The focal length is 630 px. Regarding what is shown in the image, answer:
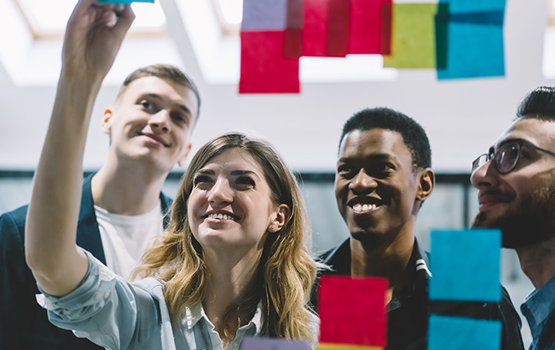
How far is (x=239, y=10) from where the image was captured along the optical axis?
1.18 m

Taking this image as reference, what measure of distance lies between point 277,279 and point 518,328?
1.55 ft

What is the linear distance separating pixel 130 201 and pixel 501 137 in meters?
0.89

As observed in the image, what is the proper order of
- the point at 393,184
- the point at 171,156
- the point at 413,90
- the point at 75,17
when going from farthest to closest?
the point at 413,90 → the point at 171,156 → the point at 393,184 → the point at 75,17

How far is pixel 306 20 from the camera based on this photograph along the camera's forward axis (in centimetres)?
88

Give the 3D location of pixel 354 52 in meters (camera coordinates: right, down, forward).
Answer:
(0.11, -0.17, 0.88)

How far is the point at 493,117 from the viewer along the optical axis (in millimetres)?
2406

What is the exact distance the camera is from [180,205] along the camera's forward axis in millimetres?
1328

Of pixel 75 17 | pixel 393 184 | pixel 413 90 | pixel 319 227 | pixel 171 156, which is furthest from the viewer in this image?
pixel 319 227

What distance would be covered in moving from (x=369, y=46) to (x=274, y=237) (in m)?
0.57

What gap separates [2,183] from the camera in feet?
7.60

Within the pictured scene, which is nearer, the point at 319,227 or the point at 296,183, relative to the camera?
the point at 296,183

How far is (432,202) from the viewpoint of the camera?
1580mm

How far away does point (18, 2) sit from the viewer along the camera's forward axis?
1880mm

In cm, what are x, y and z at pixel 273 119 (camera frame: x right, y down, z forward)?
(-2, -24, 276)

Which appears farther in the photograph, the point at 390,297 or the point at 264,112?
the point at 264,112

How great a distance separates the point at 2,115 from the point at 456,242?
1.89m

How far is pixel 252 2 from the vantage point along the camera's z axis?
87cm

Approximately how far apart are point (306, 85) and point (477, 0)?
1.78m

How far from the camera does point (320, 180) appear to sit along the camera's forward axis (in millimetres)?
3170

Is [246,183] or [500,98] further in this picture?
[500,98]

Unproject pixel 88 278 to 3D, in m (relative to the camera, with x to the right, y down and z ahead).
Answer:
(-0.28, 0.16, 0.94)

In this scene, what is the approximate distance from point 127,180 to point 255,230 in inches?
17.7
